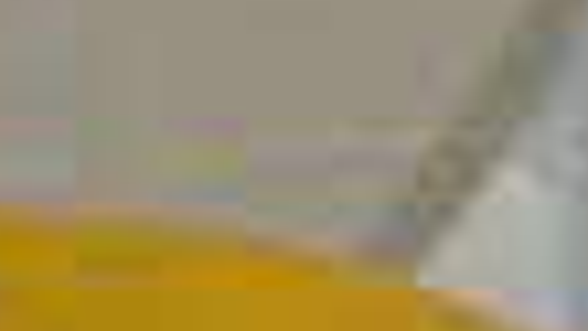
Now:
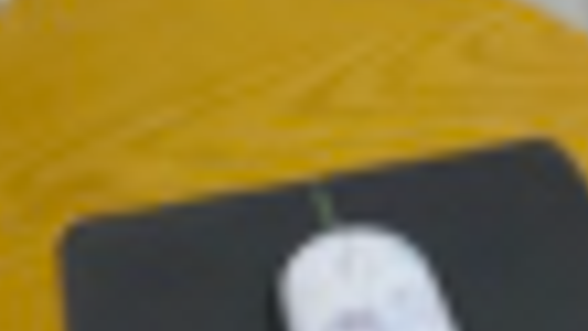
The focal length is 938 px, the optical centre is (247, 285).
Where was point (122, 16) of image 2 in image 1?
out of view
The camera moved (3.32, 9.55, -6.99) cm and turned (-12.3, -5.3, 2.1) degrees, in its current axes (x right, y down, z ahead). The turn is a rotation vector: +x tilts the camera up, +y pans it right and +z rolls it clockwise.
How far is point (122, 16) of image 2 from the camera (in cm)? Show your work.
In image 1: out of view, so can't triangulate
Depth by eye ≈ 53.7 cm
